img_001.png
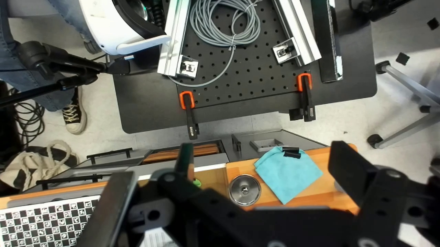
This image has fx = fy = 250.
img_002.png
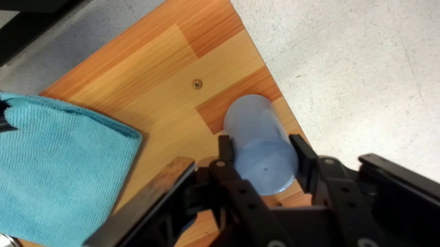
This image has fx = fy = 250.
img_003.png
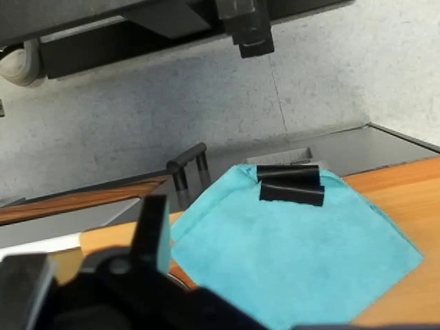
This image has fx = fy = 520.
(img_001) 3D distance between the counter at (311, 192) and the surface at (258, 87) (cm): 39
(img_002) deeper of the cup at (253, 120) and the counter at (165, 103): counter
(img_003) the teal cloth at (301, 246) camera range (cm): 42
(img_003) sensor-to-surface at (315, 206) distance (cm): 41
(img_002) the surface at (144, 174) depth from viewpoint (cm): 24
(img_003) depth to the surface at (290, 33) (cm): 103
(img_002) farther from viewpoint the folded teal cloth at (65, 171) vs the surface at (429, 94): surface at (429, 94)
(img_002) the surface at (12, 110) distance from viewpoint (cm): 19
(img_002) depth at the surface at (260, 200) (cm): 9
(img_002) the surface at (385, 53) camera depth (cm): 77
